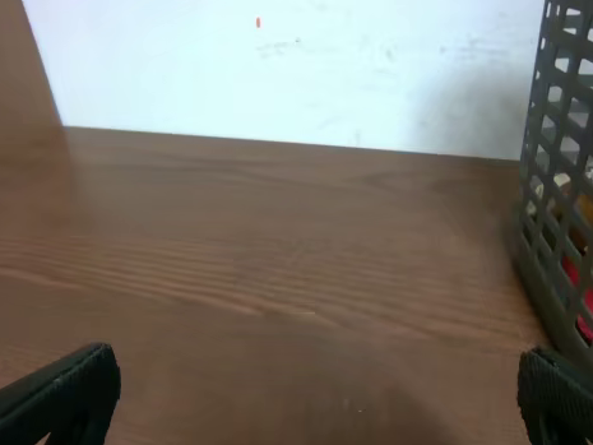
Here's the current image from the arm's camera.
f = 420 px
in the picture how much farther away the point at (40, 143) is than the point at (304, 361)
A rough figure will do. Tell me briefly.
355 millimetres more distance.
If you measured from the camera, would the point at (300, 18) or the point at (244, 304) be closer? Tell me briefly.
The point at (244, 304) is nearer.
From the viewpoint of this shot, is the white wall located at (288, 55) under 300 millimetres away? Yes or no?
no
